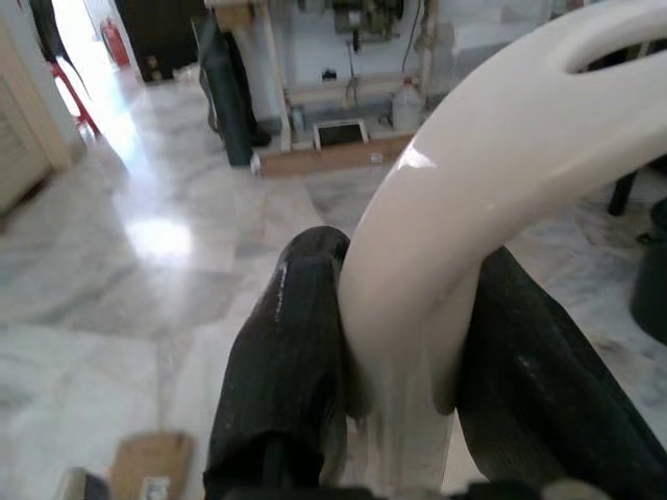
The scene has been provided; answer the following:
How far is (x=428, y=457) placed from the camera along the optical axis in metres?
0.084

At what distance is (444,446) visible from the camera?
0.087 m

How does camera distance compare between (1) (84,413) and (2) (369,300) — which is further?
(1) (84,413)

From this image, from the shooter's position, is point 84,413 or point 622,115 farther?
point 84,413

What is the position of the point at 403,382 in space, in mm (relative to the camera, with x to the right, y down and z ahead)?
(11, 21, 65)

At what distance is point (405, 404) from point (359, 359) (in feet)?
0.041

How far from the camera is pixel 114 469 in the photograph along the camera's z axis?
85.7 centimetres

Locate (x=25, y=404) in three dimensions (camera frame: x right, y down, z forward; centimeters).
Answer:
(-73.6, 38.3, 100.4)

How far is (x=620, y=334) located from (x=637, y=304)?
0.086m

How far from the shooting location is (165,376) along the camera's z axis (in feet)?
3.381

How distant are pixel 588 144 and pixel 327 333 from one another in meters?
0.046

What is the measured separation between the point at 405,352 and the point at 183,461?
0.960 meters

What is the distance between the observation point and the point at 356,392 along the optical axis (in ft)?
0.230

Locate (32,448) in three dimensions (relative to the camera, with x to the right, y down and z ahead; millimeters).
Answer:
(-656, 445, 917)

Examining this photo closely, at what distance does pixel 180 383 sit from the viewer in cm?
101.0

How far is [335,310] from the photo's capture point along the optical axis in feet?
0.214

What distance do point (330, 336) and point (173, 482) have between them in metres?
0.945

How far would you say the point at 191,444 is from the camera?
890 mm

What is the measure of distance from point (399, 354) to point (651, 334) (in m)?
1.187

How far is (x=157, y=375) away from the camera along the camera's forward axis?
1.035 meters
